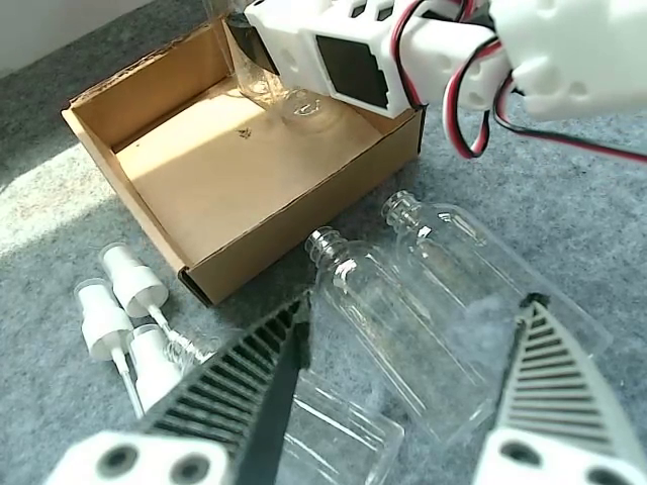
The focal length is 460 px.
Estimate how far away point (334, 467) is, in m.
0.196
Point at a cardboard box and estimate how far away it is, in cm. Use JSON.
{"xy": [225, 187], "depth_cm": 27.9}
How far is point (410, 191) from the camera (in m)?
0.260
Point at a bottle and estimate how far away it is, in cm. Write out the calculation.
Position in the image: (446, 394)
Endpoints: (315, 230), (473, 427)
Span in pixels = sqrt((473 - 315)^2 + (427 - 230)^2) = 253 px
Real span ≈ 11.7 cm
Depth = focal length * real span / span in pixels = 460 * 11.7 / 253 = 21.3 cm
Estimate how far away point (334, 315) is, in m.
0.229
